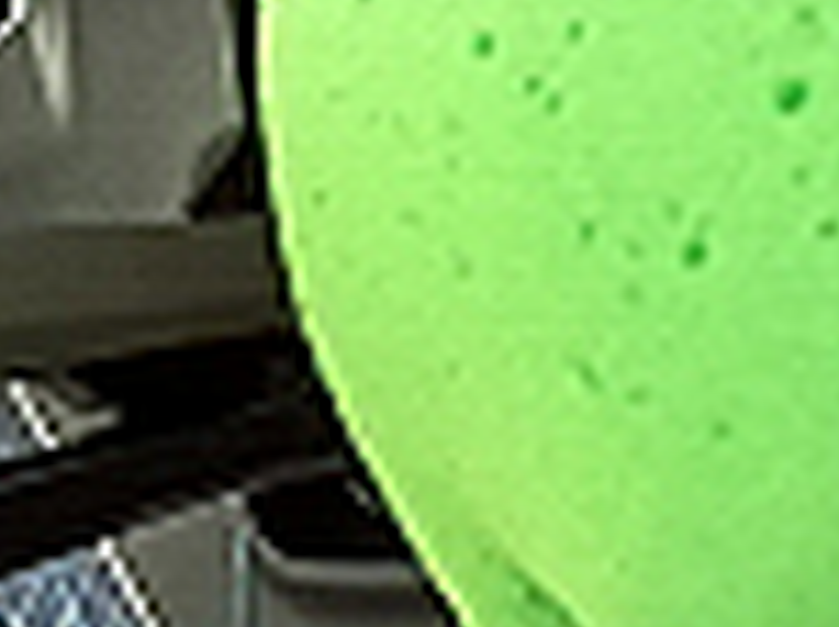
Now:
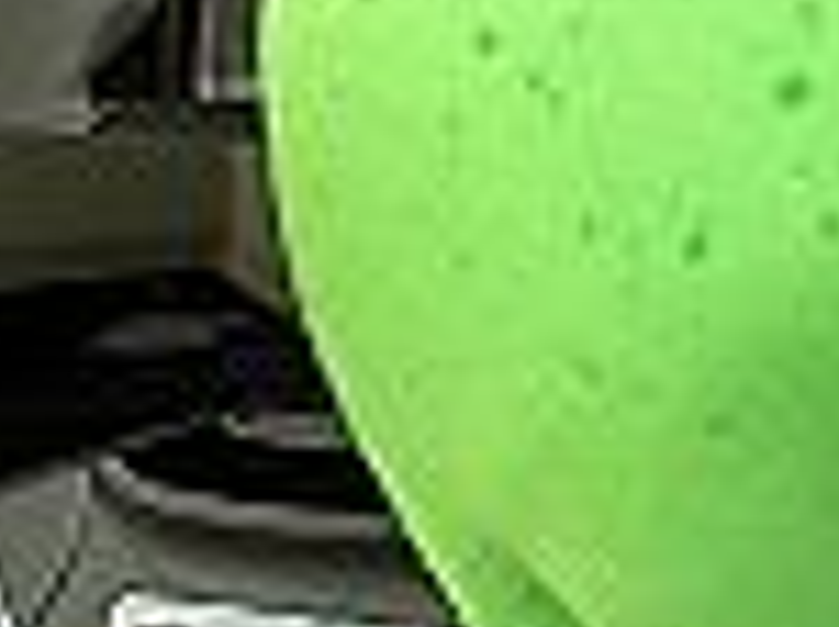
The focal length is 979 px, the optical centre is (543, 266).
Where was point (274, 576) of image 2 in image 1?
out of view
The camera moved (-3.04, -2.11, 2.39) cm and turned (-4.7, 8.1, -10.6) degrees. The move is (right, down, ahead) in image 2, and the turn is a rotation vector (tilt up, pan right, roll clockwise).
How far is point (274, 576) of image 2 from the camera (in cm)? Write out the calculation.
Match in image 1: out of view, so can't triangulate
Estimated depth ≈ 42.5 cm
